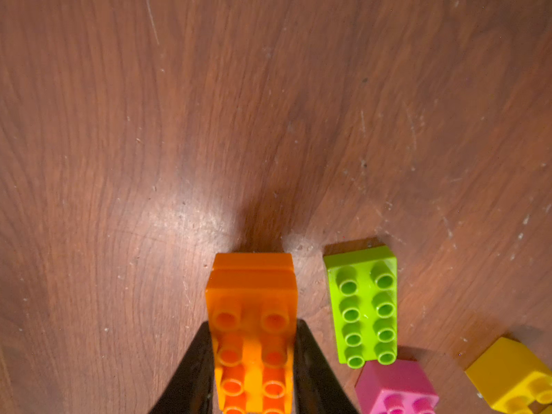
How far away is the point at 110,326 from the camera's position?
0.135 meters

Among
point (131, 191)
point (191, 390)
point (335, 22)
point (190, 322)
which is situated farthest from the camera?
point (190, 322)

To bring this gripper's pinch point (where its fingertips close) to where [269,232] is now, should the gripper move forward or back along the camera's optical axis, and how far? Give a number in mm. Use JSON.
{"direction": "forward", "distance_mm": 19}

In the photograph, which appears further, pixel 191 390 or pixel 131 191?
pixel 131 191

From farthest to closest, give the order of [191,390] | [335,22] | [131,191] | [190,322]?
[190,322] > [131,191] > [335,22] > [191,390]

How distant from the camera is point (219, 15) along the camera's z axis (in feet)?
0.266

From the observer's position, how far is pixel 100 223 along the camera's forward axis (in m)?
0.110

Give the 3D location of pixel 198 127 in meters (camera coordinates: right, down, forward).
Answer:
(-0.033, -0.031, 0.095)

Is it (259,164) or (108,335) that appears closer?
(259,164)

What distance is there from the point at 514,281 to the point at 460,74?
4.13 inches

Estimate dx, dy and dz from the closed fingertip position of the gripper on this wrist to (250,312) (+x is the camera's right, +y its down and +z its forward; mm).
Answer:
(-2, -15, -15)

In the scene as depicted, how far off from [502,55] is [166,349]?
210 millimetres

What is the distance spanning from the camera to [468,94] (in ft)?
0.313

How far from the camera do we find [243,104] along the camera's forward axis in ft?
0.303

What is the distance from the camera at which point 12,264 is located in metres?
0.117

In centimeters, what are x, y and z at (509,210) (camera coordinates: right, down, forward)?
(10.5, 0.1, 11.5)

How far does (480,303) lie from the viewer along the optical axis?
0.445 feet

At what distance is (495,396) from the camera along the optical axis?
138 millimetres

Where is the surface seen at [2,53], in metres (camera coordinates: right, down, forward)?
(-0.109, -0.057, 0.082)

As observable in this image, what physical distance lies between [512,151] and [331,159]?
0.074 meters

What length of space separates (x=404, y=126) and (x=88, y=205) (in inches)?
5.77

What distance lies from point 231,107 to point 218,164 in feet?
0.075

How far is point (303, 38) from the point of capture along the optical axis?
3.35 inches

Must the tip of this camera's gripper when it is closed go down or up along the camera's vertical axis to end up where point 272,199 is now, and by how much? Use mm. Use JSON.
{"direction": "up", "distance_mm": 52}

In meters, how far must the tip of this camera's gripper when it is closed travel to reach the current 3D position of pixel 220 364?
0.017

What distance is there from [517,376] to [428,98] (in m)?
0.143
